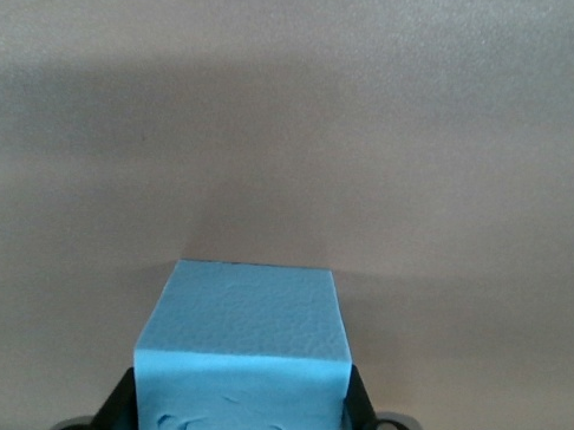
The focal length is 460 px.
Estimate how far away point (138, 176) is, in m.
0.165
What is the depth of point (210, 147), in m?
0.162
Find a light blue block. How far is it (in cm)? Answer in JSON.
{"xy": [243, 354], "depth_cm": 12.6}
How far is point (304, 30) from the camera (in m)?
0.148
